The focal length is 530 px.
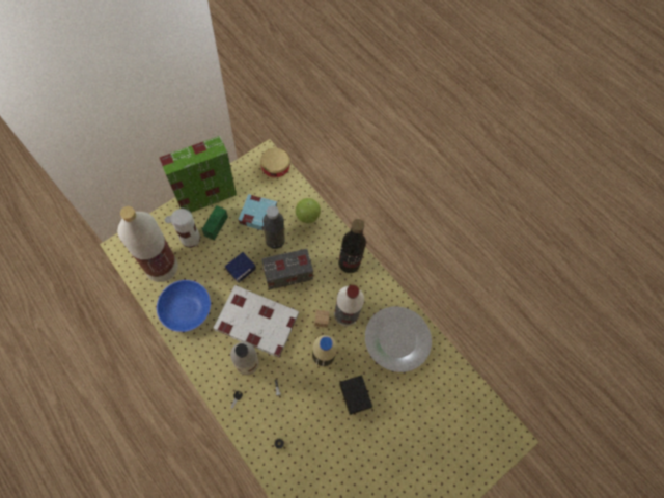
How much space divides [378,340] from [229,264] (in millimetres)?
431

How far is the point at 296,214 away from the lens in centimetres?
143.1

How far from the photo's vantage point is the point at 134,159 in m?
1.65

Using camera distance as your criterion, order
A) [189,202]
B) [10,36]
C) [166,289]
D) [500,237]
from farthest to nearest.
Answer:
[500,237] > [189,202] > [166,289] > [10,36]

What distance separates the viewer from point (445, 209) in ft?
8.49

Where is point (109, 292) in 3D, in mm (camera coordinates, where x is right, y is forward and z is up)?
(-1003, 2316, -195)

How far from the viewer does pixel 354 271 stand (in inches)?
55.22

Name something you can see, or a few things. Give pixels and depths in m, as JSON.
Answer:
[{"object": "box", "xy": [240, 267], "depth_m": 1.368}, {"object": "bottle", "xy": [353, 248], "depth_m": 1.274}]

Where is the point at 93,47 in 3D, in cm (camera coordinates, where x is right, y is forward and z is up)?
(-57.8, 124.5, 49.0)

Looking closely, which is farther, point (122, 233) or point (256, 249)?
point (256, 249)

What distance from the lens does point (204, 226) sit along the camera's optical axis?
139.1 centimetres

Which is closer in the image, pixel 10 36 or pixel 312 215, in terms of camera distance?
pixel 10 36

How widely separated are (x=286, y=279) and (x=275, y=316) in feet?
0.32

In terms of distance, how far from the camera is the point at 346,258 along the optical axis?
1.33 metres

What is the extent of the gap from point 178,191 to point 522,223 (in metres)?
1.80

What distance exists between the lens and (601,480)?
213.0 centimetres

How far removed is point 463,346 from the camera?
7.599 ft

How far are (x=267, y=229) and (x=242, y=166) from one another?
0.29 m
